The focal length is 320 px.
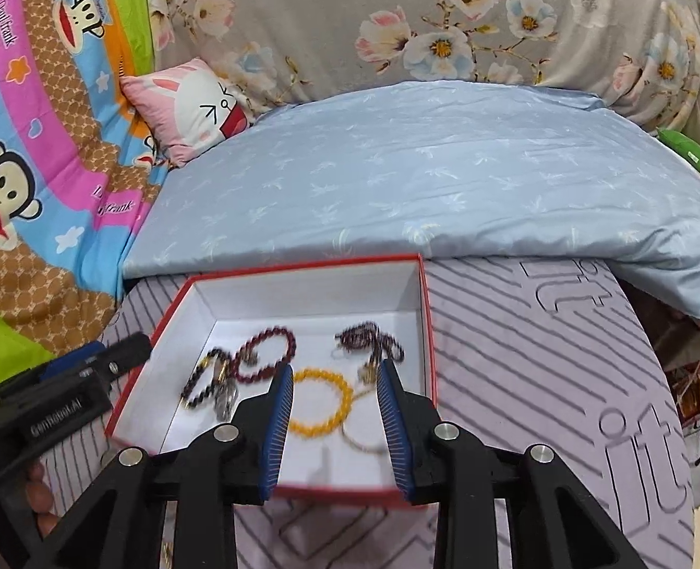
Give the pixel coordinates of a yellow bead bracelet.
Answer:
[322,403]

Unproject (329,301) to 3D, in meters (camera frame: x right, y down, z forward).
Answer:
(-0.019, 0.016, 0.300)

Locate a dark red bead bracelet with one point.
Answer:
(275, 354)

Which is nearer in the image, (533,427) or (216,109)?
(533,427)

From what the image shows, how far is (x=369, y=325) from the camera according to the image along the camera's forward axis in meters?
0.28

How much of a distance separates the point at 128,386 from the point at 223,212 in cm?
32.5

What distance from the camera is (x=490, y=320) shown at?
10.60 inches

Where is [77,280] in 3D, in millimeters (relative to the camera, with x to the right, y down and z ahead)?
(-450, -11, 396)

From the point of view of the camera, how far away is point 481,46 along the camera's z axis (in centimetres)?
73.2

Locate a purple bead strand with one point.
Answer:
[366,338]

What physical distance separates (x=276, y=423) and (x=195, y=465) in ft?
0.10

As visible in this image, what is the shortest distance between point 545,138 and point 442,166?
288 millimetres

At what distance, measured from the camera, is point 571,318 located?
0.25 m

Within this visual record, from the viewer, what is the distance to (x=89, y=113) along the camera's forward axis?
496 mm

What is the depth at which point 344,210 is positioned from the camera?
1.299 feet

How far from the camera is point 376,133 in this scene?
0.63m

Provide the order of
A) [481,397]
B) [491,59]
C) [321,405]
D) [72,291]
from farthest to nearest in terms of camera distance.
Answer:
[491,59], [72,291], [321,405], [481,397]

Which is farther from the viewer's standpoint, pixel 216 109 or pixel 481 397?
pixel 216 109

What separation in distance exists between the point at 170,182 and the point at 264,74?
1.711ft

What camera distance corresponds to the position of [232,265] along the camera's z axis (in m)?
0.38
